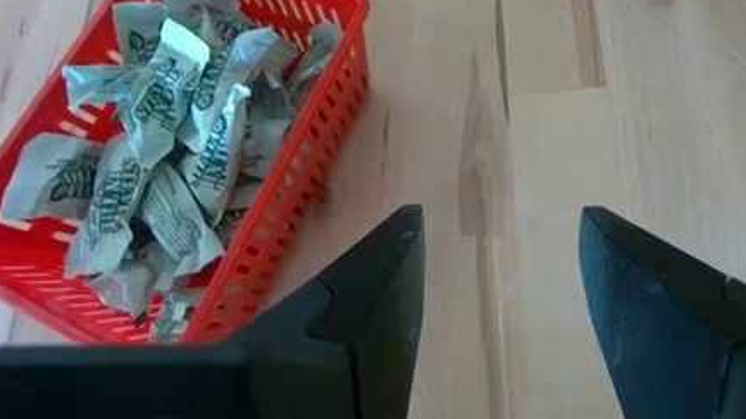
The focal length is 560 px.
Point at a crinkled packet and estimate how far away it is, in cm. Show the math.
Location: (52, 185)
Edges: (42, 216), (61, 136)
Apparent size = √((61 - 42)² + (216 - 136)²) = 82 px
Actual size ≈ 3.2 cm
Distance from the camera = focal length × actual size / apparent size = 560 × 3.2 / 82 = 21.9 cm
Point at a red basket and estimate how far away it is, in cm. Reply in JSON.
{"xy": [6, 254], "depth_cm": 21.2}
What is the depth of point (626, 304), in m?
0.083
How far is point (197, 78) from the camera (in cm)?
21.6
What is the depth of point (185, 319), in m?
0.184
